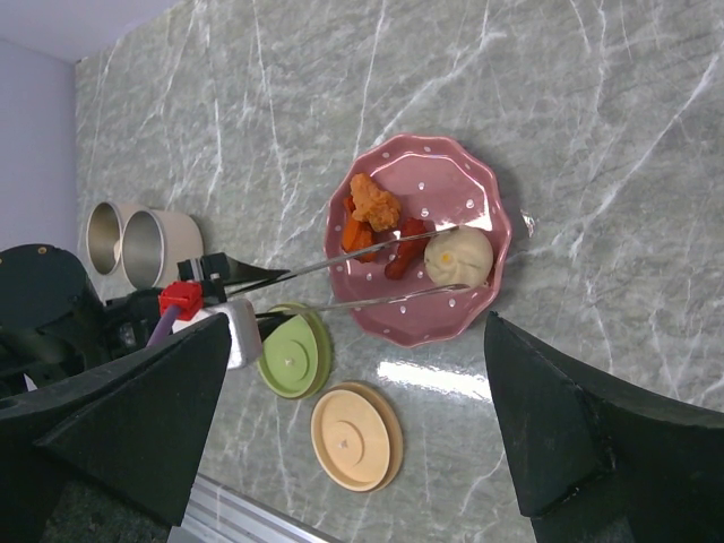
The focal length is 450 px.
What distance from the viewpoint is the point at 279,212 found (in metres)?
0.541

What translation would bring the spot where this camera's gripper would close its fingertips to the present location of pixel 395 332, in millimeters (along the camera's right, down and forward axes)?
(29, 42, 279)

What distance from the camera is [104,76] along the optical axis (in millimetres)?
805

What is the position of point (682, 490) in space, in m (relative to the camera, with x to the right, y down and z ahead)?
(0.040, 0.028, 0.056)

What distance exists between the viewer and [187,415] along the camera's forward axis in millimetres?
115

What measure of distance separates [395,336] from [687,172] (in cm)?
26.3

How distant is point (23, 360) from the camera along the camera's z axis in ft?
0.881

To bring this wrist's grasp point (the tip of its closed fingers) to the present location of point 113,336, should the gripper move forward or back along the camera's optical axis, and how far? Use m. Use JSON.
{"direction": "forward", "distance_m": 0.155}

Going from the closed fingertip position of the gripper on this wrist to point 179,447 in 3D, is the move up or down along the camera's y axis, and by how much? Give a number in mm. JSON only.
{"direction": "down", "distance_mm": 26}

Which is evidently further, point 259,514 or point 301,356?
point 259,514

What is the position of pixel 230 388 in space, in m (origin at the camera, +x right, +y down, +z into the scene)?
(-0.190, 0.162, 0.601)

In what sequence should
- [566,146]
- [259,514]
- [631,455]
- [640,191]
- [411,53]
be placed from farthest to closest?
[259,514]
[411,53]
[566,146]
[640,191]
[631,455]

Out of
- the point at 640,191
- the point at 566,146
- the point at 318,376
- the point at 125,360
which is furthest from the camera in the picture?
the point at 318,376

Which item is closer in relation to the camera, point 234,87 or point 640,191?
point 640,191

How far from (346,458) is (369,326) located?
0.492ft

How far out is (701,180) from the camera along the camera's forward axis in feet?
0.985

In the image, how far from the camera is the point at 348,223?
436mm

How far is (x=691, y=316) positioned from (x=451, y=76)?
10.85 inches

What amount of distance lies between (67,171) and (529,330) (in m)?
0.944

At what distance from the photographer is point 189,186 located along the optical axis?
651mm

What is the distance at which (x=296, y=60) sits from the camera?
52.1cm

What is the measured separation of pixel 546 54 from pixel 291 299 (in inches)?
14.19

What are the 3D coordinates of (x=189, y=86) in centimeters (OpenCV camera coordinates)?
(-26.5, -26.8, 64.7)

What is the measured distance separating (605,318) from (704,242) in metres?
0.082

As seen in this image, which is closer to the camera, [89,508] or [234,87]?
[89,508]

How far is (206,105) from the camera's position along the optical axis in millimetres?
625

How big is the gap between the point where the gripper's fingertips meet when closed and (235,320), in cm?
13.5
